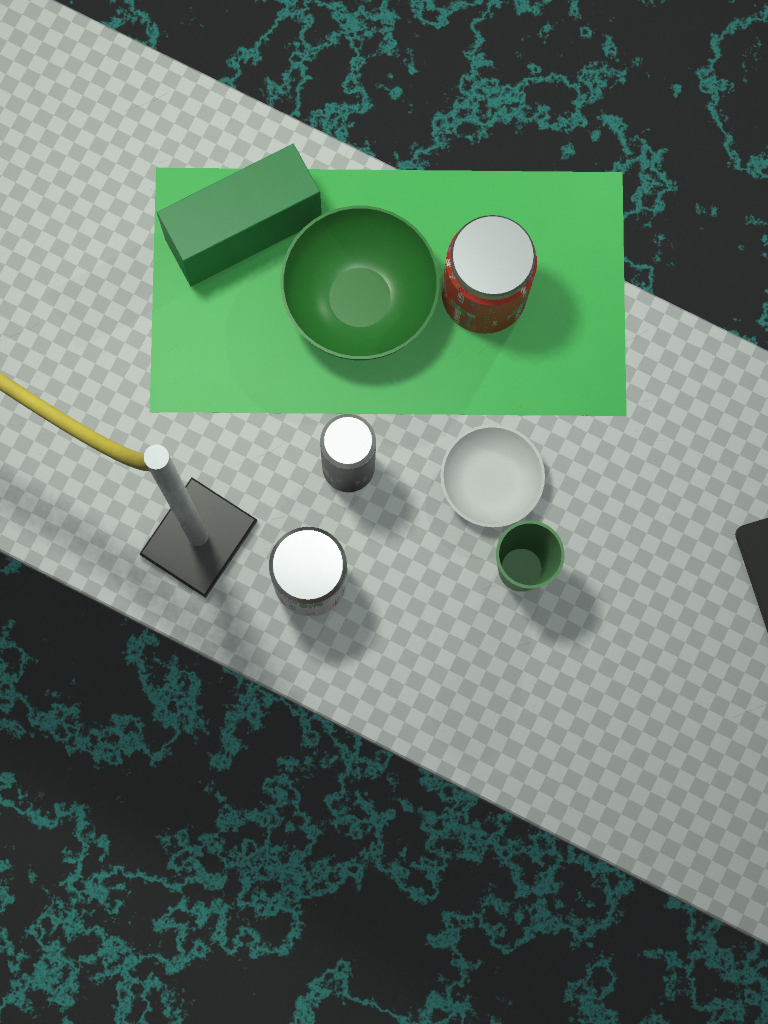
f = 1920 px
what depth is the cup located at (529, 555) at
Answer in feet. 6.3 ft
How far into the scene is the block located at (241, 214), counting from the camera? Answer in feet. 6.2 ft
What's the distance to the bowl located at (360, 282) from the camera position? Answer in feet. 6.5 ft
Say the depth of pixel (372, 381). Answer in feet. 6.4 ft
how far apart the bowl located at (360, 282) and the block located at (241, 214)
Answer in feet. 0.5 ft
